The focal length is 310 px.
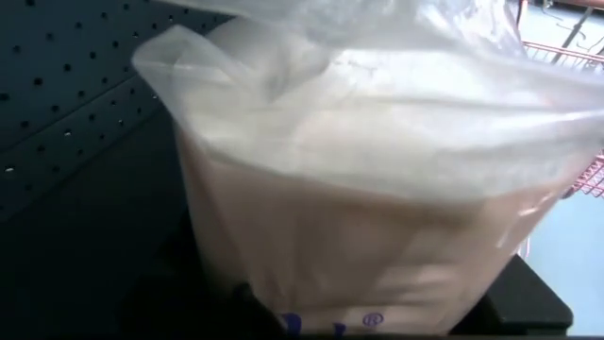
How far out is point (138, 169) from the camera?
0.314 meters

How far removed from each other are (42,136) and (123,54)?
108mm

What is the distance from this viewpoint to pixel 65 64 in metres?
0.274

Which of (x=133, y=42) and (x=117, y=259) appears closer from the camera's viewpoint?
(x=117, y=259)

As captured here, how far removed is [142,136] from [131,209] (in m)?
0.096

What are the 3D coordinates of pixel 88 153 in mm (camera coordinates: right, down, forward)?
(-211, -20, 308)

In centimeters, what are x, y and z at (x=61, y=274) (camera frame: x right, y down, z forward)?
(-18.5, 7.8, 24.1)

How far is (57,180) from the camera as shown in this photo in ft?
0.939

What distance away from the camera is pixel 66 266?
24.5cm

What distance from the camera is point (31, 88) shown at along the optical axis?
0.830 feet

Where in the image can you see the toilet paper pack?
[377,209]

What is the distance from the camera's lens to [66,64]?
274 mm

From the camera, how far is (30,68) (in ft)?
0.818

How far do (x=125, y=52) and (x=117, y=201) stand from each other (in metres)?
0.151

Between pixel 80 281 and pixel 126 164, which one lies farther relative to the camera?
pixel 126 164

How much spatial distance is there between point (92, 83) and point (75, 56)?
0.087 feet

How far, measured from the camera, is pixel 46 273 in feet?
0.783
